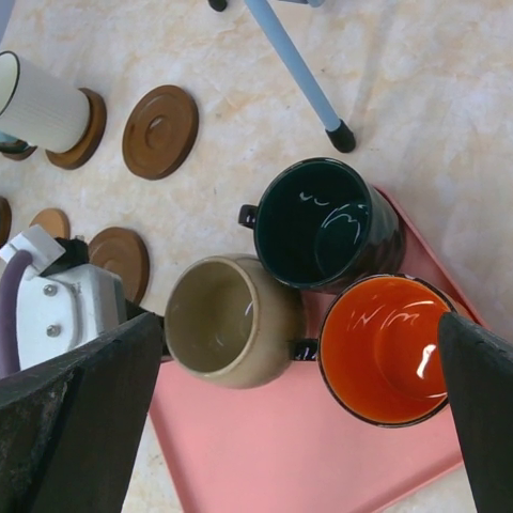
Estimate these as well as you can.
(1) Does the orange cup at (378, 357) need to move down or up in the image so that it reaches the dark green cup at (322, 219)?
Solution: Up
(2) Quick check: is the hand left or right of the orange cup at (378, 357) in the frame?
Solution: Left
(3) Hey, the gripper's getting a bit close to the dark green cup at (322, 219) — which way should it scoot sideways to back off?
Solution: Left
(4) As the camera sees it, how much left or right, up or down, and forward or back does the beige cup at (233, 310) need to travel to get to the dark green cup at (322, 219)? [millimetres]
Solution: Right: 72mm / up: 74mm / forward: 6mm
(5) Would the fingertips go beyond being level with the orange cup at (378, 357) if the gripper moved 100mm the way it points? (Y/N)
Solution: Y
